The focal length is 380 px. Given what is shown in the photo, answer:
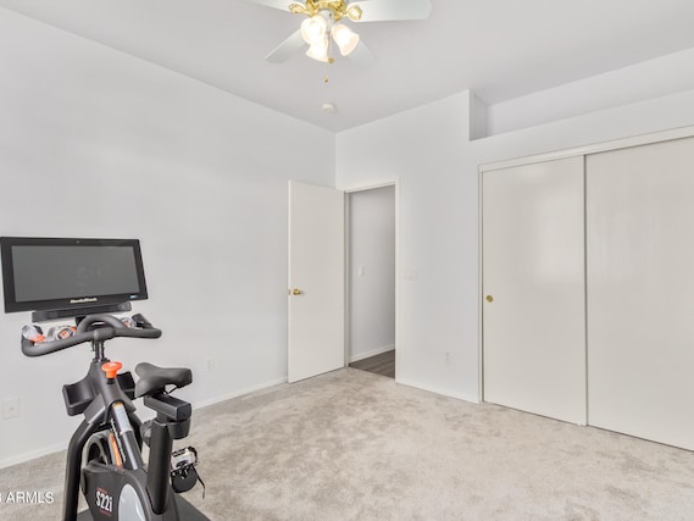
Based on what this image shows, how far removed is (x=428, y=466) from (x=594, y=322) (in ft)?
5.25

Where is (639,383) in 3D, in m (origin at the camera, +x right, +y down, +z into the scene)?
(1.99, 0.84, 2.50)

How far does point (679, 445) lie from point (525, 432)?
3.02ft

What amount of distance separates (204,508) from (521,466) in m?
1.76

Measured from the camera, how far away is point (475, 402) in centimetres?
321

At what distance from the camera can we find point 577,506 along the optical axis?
1838 mm

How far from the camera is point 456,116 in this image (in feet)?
11.1

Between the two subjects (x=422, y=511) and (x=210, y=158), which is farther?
(x=210, y=158)

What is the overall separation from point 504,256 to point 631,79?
1656 millimetres

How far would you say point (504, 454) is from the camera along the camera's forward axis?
2.34 m

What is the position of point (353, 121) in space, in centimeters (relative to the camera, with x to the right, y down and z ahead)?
(7, -148, 403)

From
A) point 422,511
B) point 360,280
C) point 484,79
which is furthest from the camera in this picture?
point 360,280

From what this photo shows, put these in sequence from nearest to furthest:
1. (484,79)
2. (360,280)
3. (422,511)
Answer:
(422,511), (484,79), (360,280)

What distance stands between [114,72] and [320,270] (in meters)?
2.36

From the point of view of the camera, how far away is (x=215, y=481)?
2106 mm

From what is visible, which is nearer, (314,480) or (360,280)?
(314,480)

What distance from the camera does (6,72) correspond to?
2.32 meters

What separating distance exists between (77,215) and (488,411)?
131 inches

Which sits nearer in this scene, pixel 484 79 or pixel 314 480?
pixel 314 480

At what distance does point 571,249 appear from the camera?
2.77 meters

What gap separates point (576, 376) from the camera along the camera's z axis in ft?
9.06

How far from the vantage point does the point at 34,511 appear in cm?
190

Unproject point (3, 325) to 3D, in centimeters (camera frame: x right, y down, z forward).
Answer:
(-203, 38, 230)
